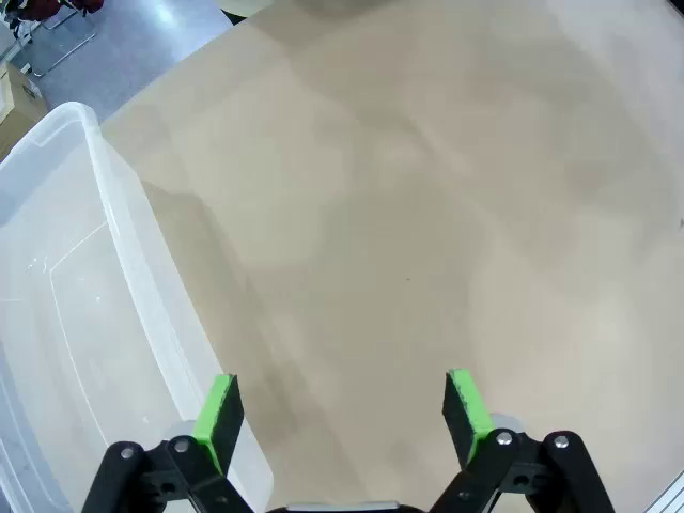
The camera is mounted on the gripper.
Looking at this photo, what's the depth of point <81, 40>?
Its depth is about 153.4 centimetres.
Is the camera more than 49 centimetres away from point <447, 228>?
No.
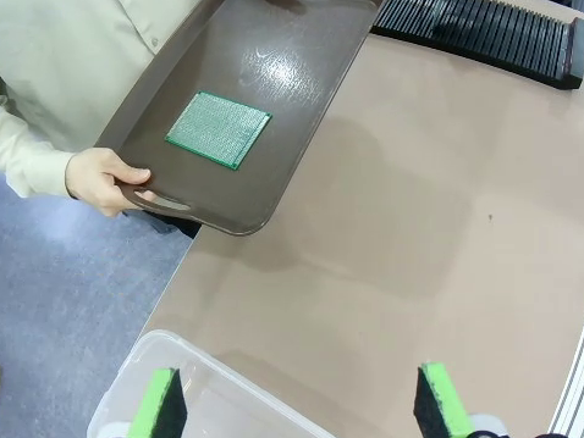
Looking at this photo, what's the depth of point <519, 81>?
Its depth is about 68.9 centimetres.
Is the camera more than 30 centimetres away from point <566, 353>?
Yes.
